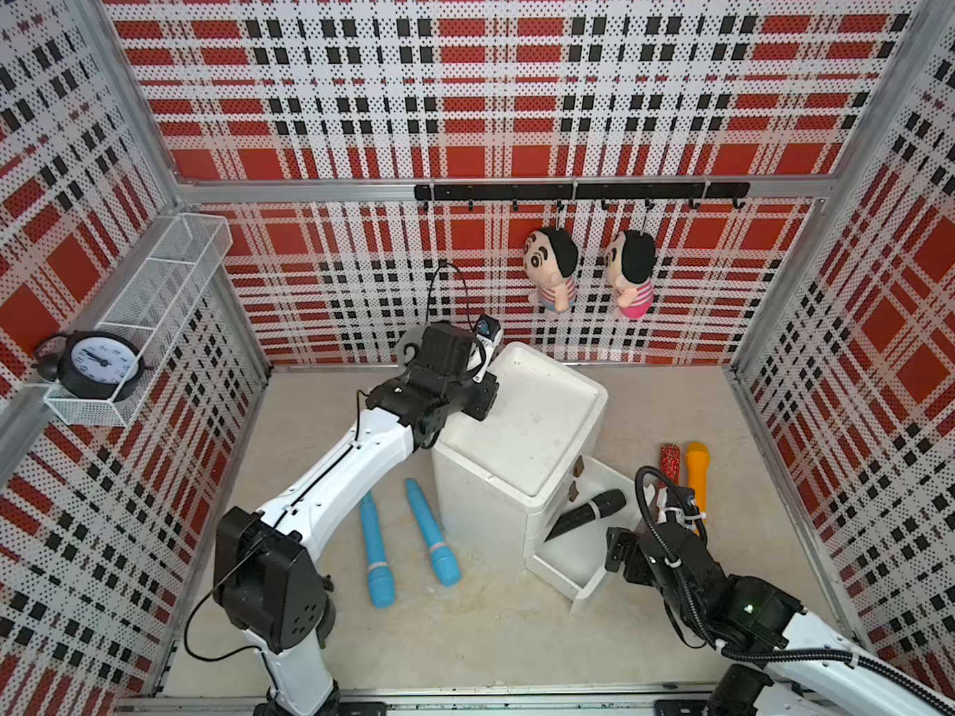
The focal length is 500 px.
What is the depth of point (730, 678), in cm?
68.0
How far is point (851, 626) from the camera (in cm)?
88.7
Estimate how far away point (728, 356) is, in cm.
126.1
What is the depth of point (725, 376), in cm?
122.5
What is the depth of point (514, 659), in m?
0.814
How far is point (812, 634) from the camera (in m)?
0.520
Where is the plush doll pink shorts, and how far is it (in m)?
(631, 256), 0.944 m
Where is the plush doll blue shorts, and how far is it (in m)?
(551, 258), 0.930 m
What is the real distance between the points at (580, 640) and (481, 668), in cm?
16.9
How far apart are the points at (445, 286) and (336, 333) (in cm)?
30.1
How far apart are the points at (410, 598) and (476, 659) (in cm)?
15.2
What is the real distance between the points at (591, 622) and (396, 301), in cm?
77.7
